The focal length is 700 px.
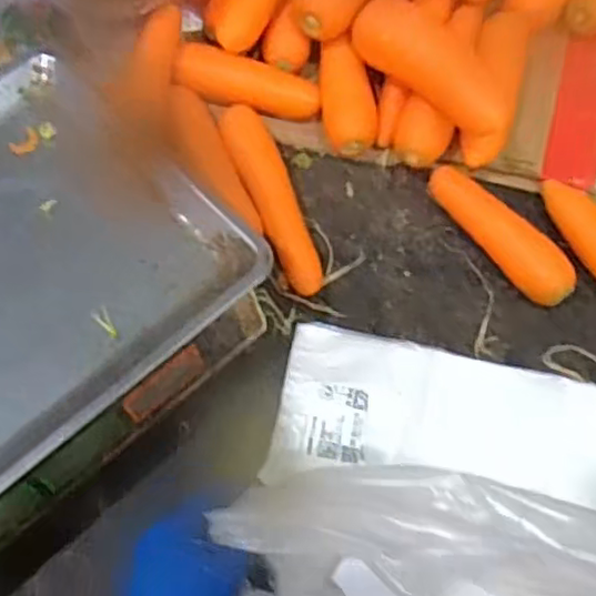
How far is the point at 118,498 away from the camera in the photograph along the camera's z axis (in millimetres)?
478

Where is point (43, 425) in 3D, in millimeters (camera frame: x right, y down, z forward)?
(-149, 75, 396)

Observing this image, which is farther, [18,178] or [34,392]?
[18,178]

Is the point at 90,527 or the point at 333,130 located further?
the point at 333,130

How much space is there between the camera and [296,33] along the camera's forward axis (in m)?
0.590

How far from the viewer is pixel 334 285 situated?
0.550 m

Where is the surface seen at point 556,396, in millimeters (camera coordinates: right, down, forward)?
(182, 72, 509)

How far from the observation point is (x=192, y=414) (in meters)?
0.513

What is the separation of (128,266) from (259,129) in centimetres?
18.1

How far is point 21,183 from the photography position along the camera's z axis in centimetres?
47.6

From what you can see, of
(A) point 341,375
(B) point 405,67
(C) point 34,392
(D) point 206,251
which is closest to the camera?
(C) point 34,392

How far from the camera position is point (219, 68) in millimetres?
564

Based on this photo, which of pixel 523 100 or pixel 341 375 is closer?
pixel 341 375

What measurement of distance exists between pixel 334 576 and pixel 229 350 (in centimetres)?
16.8

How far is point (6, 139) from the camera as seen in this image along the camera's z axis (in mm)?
483

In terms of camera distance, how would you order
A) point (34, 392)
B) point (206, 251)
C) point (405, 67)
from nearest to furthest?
point (34, 392)
point (206, 251)
point (405, 67)

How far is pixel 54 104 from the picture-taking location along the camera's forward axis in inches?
19.48

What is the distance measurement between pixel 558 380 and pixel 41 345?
359 mm

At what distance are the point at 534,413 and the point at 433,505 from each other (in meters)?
0.185

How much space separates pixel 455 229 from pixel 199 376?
23.3 centimetres

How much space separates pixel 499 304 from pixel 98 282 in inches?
11.78

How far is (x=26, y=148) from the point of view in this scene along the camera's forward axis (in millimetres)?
483

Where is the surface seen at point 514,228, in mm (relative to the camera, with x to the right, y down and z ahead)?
(159, -49, 543)
